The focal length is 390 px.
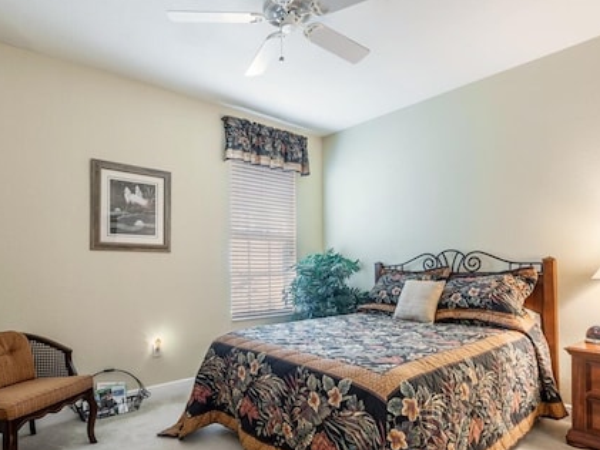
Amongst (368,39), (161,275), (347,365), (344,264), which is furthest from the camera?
(344,264)

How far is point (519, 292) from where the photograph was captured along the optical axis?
3.07m

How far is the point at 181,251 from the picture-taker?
376cm

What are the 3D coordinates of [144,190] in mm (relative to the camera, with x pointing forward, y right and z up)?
(3519, -1426, 312)

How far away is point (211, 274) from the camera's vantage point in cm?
396

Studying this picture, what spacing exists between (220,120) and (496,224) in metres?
2.86

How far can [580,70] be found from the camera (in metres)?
3.20

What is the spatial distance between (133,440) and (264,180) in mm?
2926

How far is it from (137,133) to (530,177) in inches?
135

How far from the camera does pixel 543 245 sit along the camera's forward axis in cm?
330

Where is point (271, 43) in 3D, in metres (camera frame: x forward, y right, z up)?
(2.43, -0.18, 1.09)

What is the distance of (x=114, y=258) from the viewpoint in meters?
3.31

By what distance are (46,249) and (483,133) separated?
3855mm

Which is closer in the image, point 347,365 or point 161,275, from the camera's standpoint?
point 347,365

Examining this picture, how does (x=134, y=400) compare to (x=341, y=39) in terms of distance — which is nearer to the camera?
(x=341, y=39)

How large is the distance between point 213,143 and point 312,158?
150 centimetres

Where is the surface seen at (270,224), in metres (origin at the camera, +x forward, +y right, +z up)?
(4.57, -0.36, 0.00)

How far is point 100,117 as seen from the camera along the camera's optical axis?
3305 millimetres

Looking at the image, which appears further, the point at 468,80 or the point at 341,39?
the point at 468,80

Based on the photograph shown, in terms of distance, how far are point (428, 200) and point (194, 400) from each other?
2.89m

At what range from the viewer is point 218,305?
3.99 meters

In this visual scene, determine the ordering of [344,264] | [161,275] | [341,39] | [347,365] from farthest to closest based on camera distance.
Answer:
[344,264] > [161,275] > [341,39] > [347,365]

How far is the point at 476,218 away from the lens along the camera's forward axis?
3.71 metres
